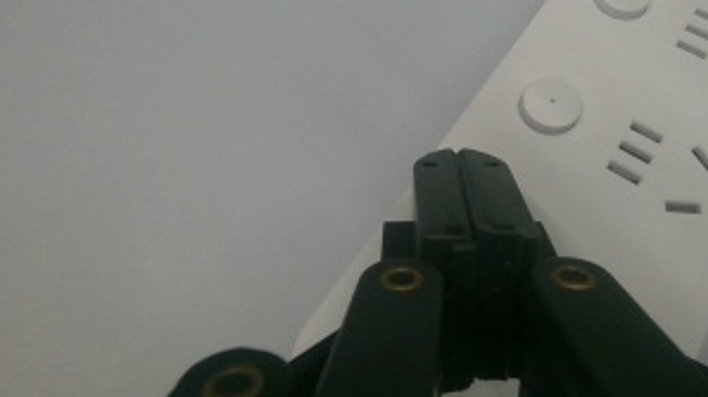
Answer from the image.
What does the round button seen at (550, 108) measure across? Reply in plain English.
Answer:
1.4 cm or so.
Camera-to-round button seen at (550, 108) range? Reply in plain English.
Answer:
I'd estimate 12.2 cm.
